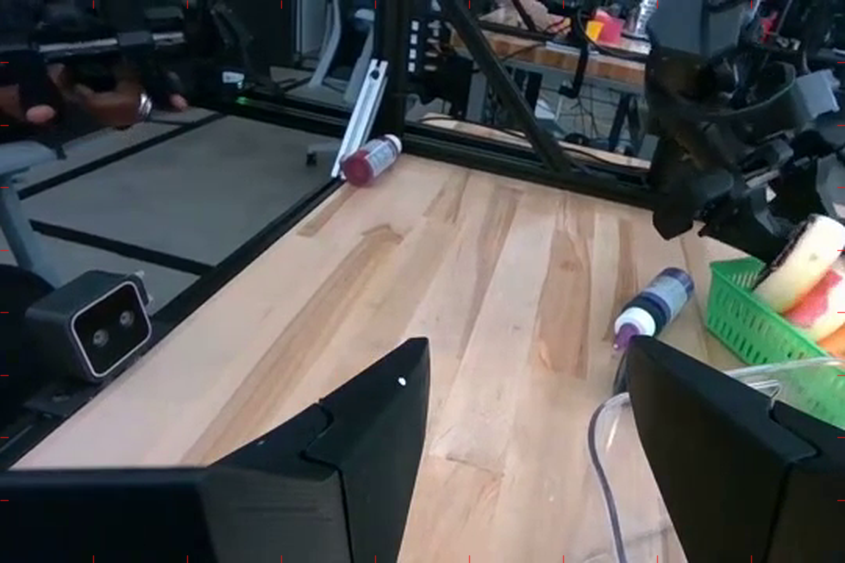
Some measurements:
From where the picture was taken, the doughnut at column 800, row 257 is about 35.2 cm away.
